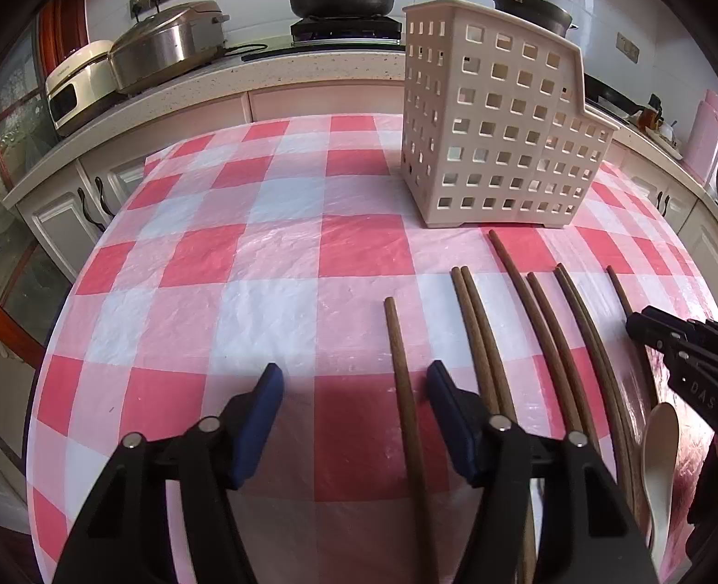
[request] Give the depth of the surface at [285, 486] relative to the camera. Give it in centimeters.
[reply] 9.5 centimeters.
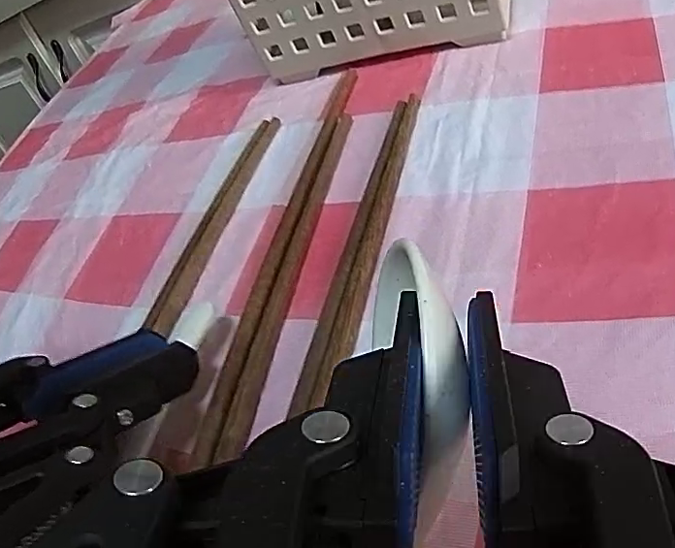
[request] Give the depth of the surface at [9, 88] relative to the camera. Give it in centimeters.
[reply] 87.4 centimeters.
